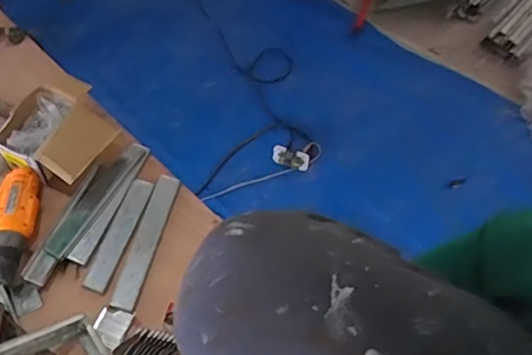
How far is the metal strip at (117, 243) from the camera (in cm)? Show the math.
Endpoints: (143, 180), (92, 290)
Actual size ≈ 19.2 cm
Size in the image = √((143 − 92)² + (290 − 180)²) = 121 px
Focal length ≈ 550 px
Depth = focal length × actual size ÷ size in the image = 550 × 19.2 ÷ 121 = 87.3 cm
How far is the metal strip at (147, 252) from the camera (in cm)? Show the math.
Endpoints: (169, 176), (120, 309)
Actual size ≈ 22.0 cm
Size in the image = √((169 − 120)² + (309 − 176)²) = 142 px
Depth = focal length × actual size ÷ size in the image = 550 × 22.0 ÷ 142 = 85.2 cm
